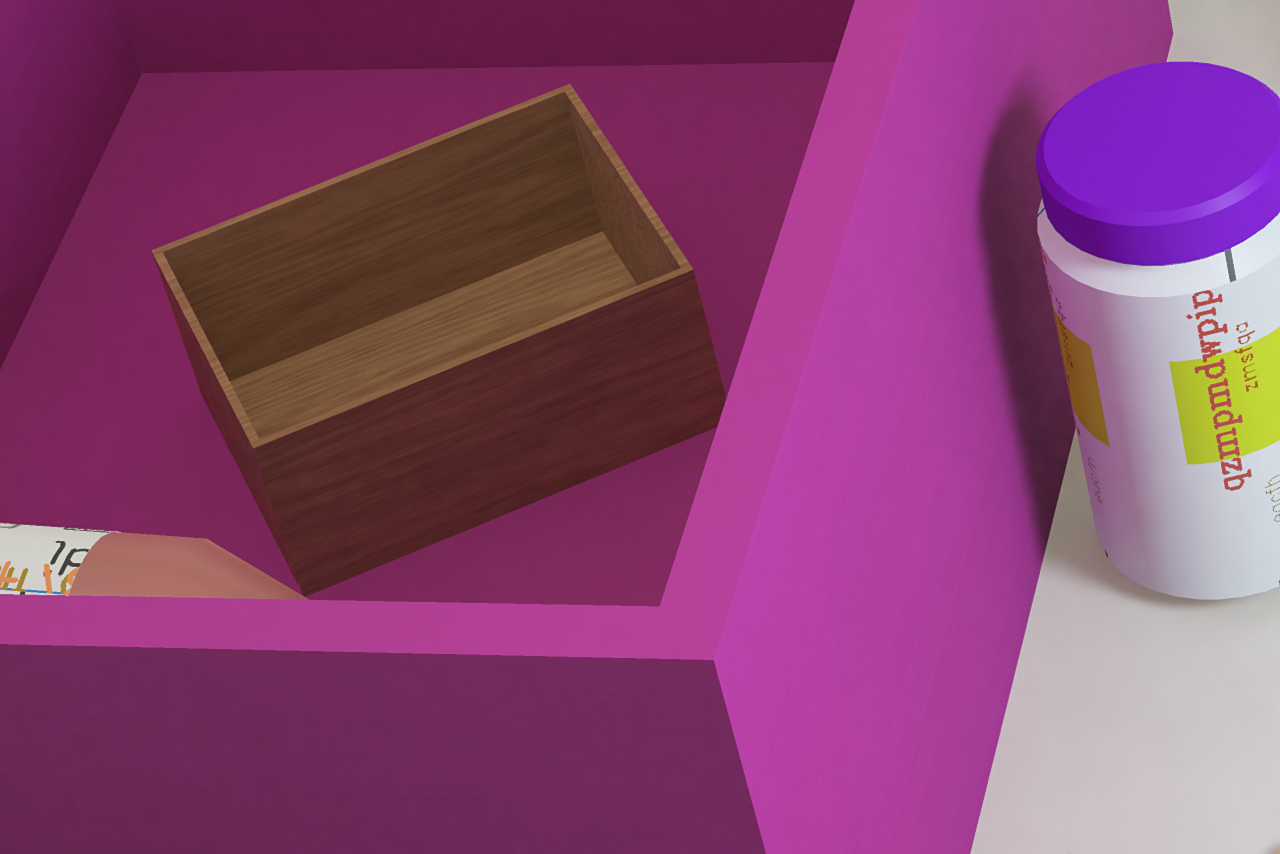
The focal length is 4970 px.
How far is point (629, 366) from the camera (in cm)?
119.0
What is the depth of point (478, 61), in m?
1.339
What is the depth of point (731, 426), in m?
0.952
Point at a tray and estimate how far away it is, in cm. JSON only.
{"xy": [426, 301], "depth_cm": 126.5}
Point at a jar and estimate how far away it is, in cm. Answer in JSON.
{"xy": [1172, 318], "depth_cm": 107.1}
